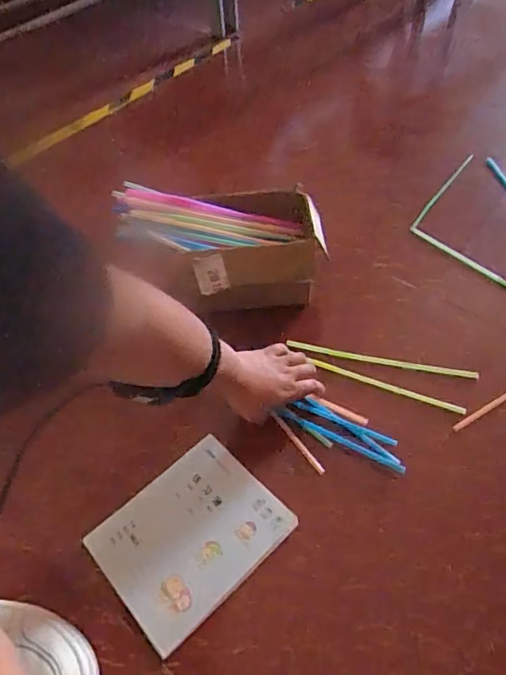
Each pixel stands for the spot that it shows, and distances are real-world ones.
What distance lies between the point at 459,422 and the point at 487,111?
0.75 meters

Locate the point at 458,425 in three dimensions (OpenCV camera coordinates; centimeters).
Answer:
(25.6, 11.0, 61.4)

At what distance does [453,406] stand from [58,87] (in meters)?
1.25

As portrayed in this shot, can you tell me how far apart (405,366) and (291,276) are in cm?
19.8

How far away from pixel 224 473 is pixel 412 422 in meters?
0.24

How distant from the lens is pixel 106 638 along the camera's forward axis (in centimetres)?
48.7

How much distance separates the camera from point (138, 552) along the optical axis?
21.11 inches

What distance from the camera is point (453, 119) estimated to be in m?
1.06

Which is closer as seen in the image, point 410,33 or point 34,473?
point 34,473

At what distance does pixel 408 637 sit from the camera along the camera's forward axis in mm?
479

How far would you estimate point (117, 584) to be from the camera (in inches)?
20.33

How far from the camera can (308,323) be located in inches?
28.77

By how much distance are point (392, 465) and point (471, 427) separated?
0.12m

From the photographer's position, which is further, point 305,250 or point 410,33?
point 410,33

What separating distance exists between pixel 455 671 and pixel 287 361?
0.35 m

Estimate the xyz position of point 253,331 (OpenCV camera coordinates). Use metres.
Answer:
(0.001, -0.010, 0.728)

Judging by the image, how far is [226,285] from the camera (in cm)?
65.1

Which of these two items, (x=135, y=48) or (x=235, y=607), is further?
(x=135, y=48)

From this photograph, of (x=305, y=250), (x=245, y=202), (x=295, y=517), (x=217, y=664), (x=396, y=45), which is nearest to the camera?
(x=217, y=664)

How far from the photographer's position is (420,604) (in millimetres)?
494

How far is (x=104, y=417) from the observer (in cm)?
60.5

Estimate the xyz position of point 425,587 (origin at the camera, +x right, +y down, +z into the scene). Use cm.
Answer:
(17.6, 25.6, 50.4)

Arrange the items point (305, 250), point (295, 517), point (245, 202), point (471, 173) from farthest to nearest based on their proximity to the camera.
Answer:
point (471, 173)
point (245, 202)
point (305, 250)
point (295, 517)
